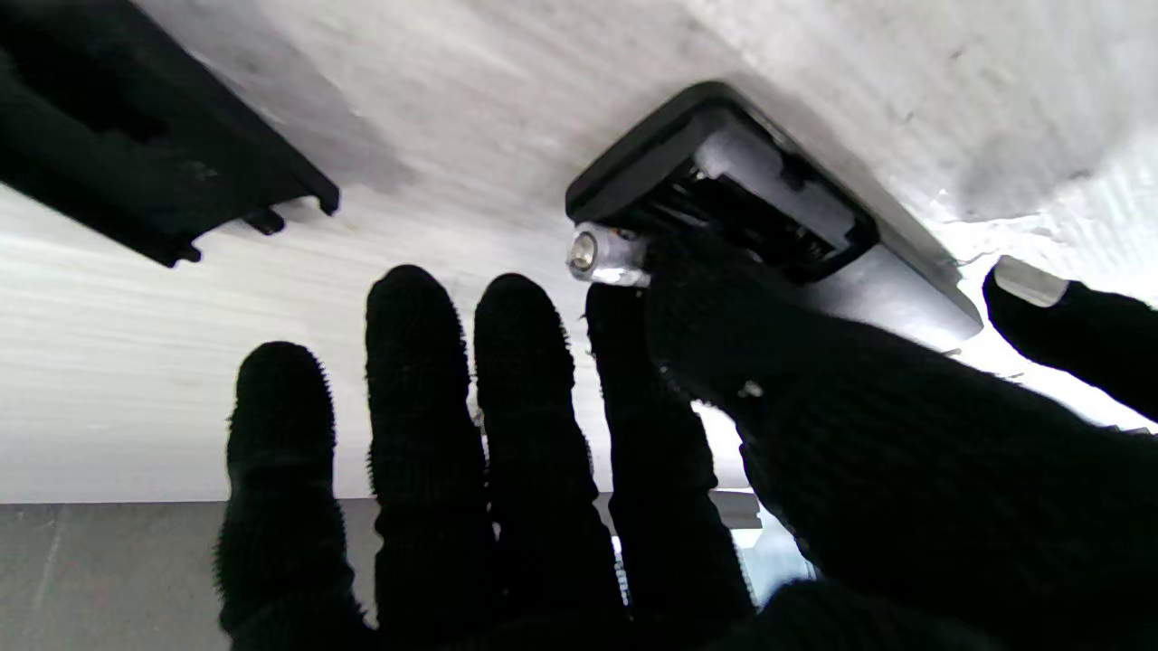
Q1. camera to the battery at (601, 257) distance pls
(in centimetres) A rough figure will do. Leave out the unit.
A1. 9

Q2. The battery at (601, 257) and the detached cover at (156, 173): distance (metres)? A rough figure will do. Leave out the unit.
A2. 0.07

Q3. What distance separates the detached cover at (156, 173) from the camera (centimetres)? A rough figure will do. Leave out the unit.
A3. 8

